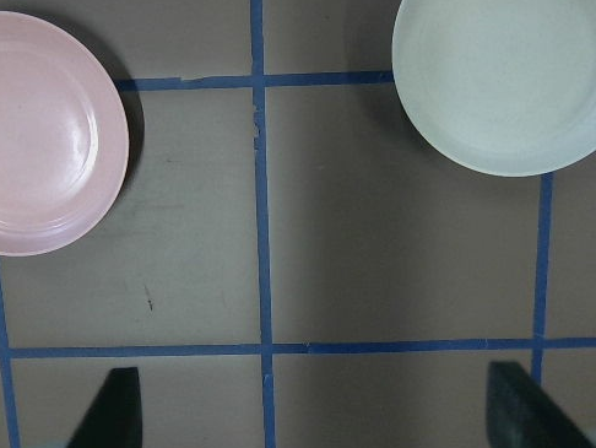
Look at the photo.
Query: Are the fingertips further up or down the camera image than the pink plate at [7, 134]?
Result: down
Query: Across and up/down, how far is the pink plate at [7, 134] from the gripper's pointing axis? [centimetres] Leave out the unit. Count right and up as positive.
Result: -23.6, 5.5
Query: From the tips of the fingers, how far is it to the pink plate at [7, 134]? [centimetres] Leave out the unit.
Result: 41.7
